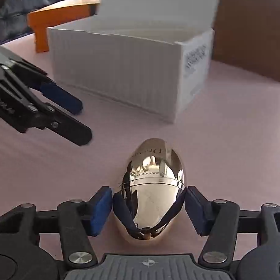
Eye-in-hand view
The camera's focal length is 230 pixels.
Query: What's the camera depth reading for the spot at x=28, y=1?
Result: 150.0 cm
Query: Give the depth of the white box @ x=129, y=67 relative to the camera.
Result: 26.0 cm
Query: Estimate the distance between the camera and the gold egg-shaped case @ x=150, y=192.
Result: 11.8 cm
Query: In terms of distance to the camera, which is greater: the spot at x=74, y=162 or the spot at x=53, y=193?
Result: The spot at x=74, y=162
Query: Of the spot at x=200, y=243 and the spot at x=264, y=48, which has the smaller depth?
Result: The spot at x=200, y=243
